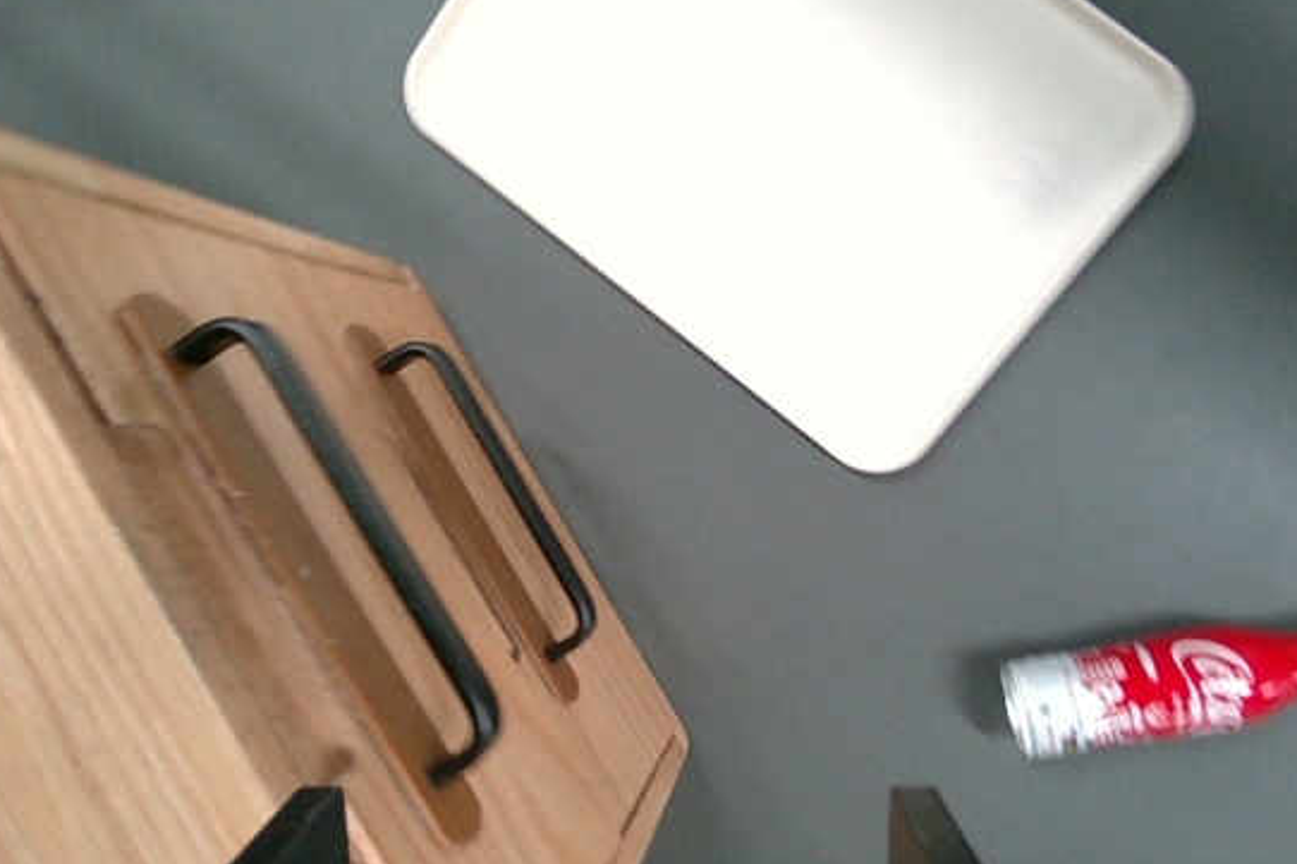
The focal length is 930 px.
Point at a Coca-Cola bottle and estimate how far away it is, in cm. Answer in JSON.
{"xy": [1216, 678], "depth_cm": 48.2}
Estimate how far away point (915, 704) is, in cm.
54.7
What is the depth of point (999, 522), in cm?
52.8
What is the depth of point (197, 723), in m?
0.243
